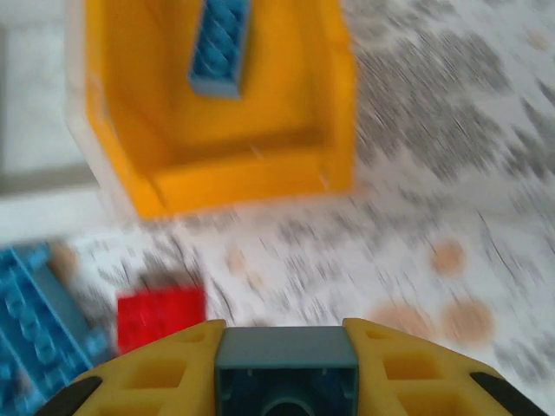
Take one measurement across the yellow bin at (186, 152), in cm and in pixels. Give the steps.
True size: about 12.2 cm
Opposite edges: (86, 109), (353, 106)
Size in pixels = sqrt((353 - 86)^2 + (109 - 106)^2) = 267 px
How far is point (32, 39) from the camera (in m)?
0.253
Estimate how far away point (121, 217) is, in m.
0.190
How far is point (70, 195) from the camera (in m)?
0.189
